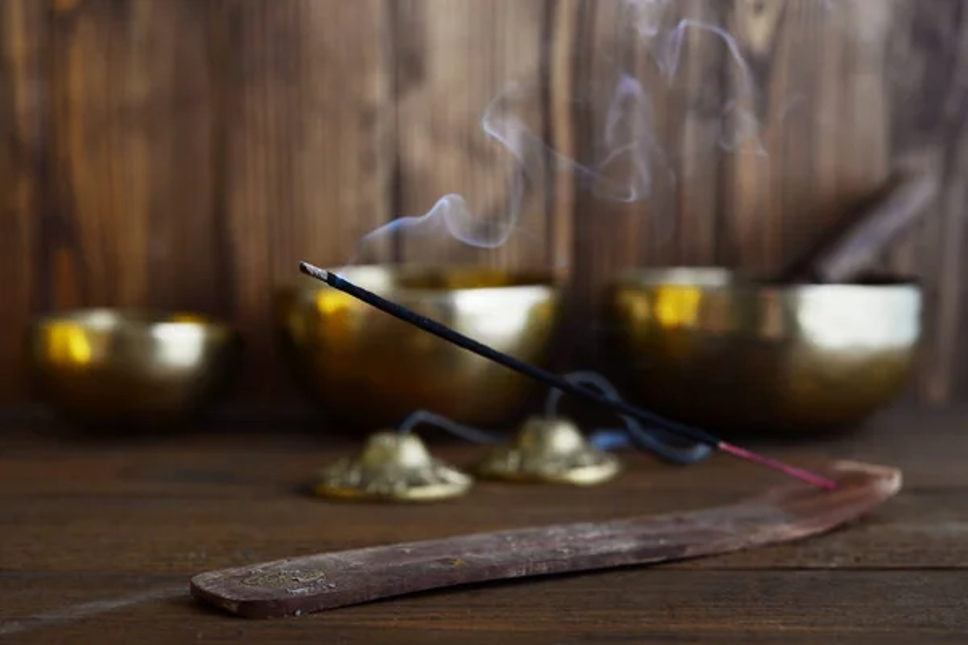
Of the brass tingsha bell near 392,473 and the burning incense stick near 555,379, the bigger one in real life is the burning incense stick.
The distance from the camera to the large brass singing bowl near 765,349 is 0.763 m.
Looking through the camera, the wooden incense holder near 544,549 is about 0.596 m away.
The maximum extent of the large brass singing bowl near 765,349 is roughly 0.126 m.
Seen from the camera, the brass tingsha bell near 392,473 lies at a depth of 0.695 m.
